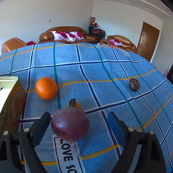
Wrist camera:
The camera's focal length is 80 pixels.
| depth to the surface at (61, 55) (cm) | 23.6 |
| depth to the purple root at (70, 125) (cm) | 8.4 |
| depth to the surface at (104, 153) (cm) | 9.3 |
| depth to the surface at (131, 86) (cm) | 21.7 |
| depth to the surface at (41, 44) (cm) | 23.8 |
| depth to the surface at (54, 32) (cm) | 183.7 |
